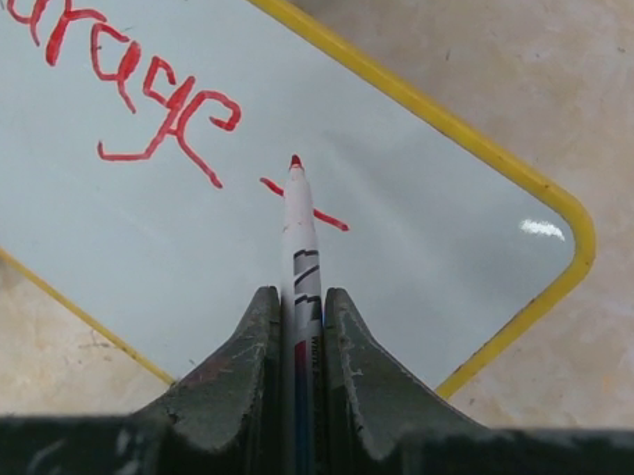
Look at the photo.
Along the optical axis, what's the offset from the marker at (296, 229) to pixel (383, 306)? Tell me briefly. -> 7.3 centimeters farther.
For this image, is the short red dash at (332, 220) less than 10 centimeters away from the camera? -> no
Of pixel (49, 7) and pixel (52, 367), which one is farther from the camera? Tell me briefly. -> It's pixel (52, 367).
